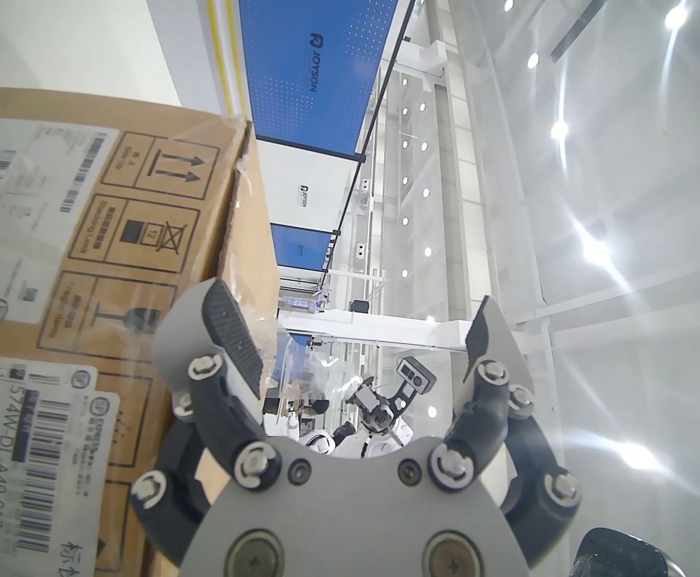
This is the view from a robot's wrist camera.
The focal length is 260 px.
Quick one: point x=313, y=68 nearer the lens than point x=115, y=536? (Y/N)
N.
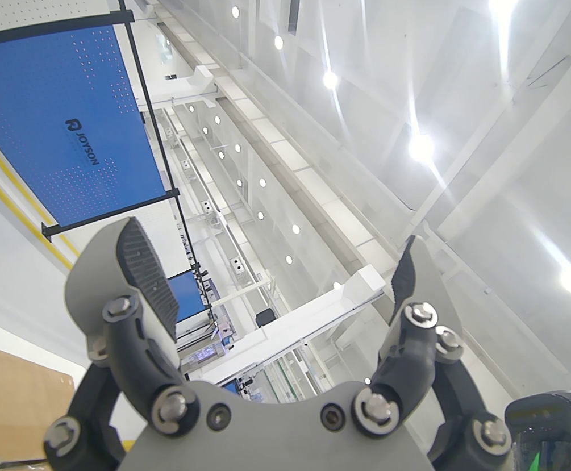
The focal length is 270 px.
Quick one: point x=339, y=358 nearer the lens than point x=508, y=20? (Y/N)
N.
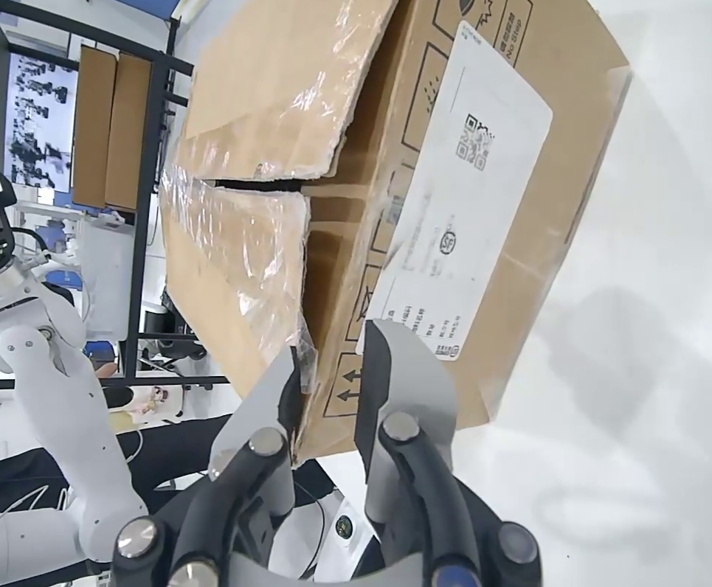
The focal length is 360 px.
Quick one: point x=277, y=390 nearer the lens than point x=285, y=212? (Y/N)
Y.
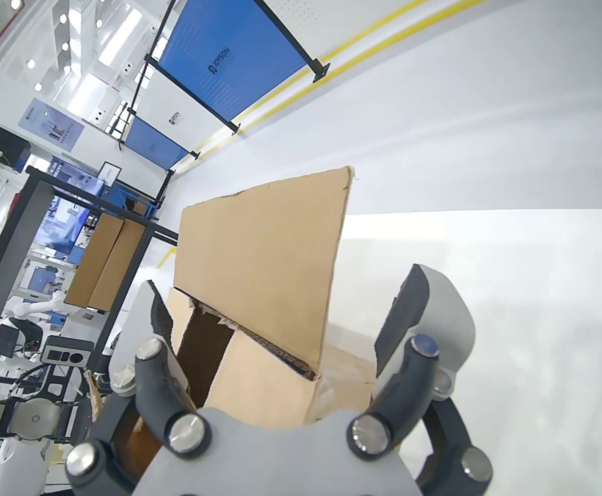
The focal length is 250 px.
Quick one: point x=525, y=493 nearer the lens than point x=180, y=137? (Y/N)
Y.
